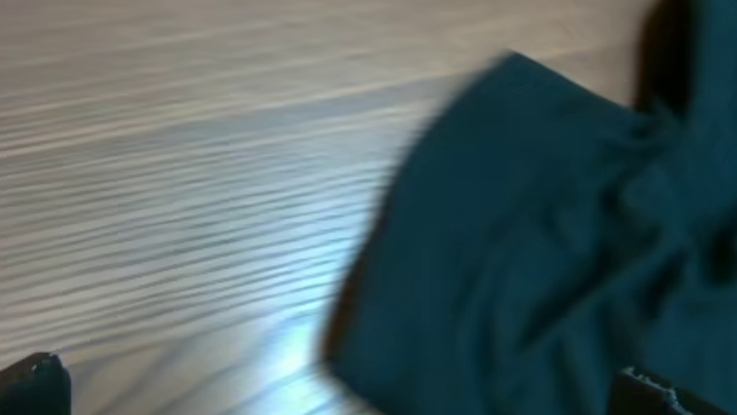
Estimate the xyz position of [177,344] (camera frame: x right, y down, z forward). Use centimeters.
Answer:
(-7.5, 5.4, 21.9)

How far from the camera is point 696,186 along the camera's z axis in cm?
29.0

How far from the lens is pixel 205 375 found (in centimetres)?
21.8

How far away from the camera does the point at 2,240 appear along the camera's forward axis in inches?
8.50

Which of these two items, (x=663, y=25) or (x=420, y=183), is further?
(x=663, y=25)

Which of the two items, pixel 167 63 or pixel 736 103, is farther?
pixel 736 103

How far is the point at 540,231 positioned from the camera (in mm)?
266

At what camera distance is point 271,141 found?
25.2 cm

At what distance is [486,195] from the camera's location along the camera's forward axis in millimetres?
265

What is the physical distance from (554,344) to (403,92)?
0.134 meters

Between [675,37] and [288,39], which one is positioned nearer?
[288,39]

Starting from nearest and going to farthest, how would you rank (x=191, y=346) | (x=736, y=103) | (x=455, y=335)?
(x=191, y=346) → (x=455, y=335) → (x=736, y=103)

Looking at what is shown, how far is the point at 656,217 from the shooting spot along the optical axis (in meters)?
0.278

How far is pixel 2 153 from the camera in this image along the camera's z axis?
225 millimetres

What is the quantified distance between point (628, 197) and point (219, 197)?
19.5cm

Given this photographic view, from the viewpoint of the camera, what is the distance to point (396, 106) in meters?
0.271

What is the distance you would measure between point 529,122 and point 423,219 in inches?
3.01

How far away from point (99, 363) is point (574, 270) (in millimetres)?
206

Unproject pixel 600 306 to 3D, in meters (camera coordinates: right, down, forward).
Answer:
(0.104, 0.044, 0.259)

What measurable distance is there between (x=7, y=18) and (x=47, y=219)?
0.323 ft

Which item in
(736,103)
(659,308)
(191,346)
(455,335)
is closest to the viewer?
(191,346)

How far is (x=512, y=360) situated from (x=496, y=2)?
0.184 m

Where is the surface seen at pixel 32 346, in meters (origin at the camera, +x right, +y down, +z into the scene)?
(-0.127, 0.052, 0.207)
